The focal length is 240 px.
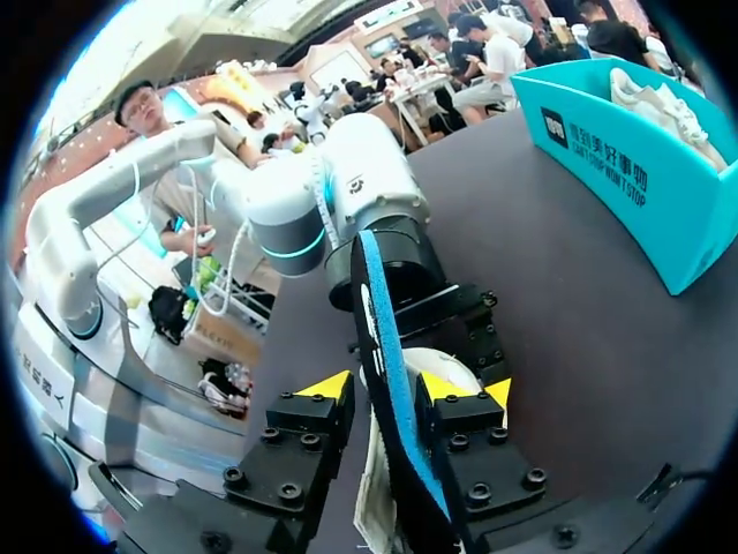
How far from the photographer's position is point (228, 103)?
2.772m

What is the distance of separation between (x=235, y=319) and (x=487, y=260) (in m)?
2.037

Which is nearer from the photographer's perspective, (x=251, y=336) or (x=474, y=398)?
(x=474, y=398)

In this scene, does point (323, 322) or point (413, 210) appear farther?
point (323, 322)

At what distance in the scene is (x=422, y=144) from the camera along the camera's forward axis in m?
2.108

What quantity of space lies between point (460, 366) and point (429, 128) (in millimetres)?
2599

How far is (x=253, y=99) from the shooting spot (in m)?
3.045

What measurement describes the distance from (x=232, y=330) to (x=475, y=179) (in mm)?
2022

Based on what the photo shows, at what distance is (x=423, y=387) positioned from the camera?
98mm

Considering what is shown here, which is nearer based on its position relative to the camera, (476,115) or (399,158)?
(399,158)

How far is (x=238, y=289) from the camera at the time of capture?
66.19 inches

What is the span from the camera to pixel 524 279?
22.8cm

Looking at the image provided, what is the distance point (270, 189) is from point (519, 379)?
12.19 inches

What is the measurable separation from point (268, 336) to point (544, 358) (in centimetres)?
49.1

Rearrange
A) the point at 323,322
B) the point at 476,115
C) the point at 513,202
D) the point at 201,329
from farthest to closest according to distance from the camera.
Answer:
the point at 476,115, the point at 201,329, the point at 323,322, the point at 513,202

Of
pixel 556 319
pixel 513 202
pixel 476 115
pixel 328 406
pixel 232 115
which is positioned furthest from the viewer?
pixel 232 115

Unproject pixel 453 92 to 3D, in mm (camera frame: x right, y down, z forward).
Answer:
(614, -1731, 1635)

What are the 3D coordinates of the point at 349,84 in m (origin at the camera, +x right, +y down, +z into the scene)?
(-0.594, -3.287, 2.982)

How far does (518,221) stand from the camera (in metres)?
0.273

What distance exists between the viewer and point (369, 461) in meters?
0.122

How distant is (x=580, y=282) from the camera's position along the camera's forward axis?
0.185 metres

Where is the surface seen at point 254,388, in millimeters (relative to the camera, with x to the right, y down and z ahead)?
(-258, 204, 394)

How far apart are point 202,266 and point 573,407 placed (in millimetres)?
2077
